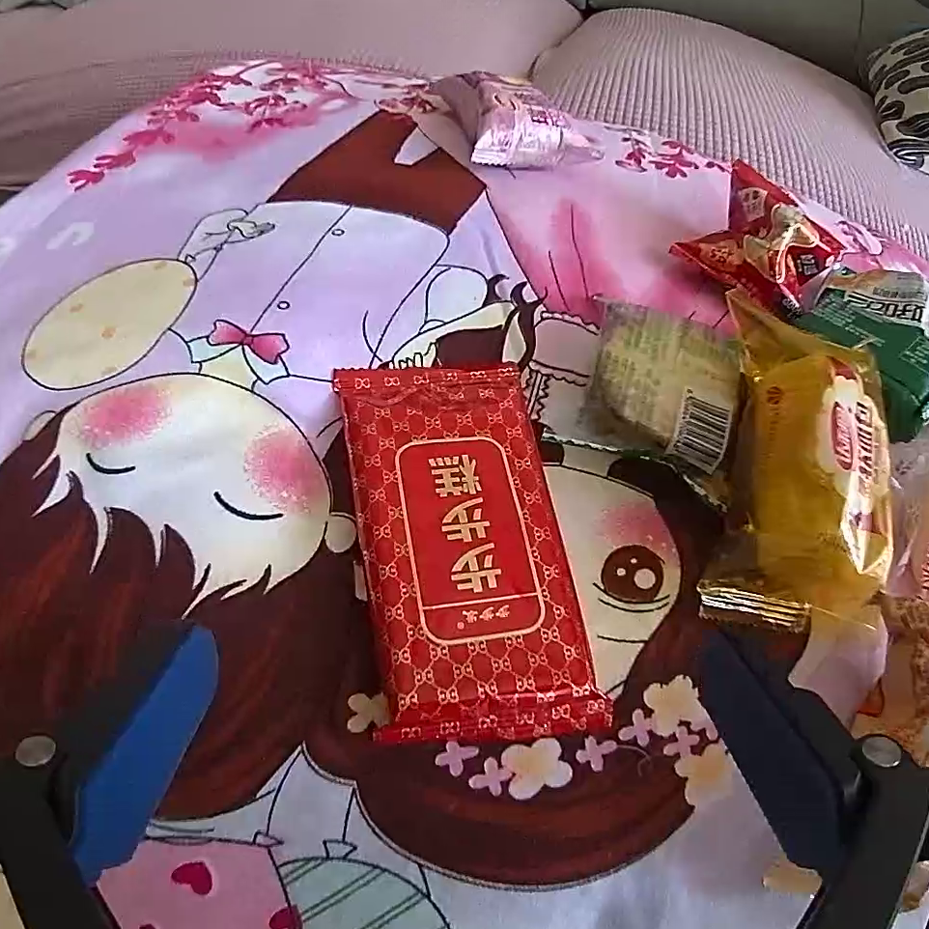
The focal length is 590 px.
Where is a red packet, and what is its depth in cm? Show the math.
Pixel: (473, 604)
Edges: (364, 563), (560, 540)
Size in the image = √((560 − 364)² + (563 − 540)²) = 197 px
Real size ≈ 5.3 cm
Depth = focal length × real size ÷ size in the image = 590 × 5.3 ÷ 197 = 15.9 cm
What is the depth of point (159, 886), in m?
0.10
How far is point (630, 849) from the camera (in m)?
0.12
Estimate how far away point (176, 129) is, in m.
0.26
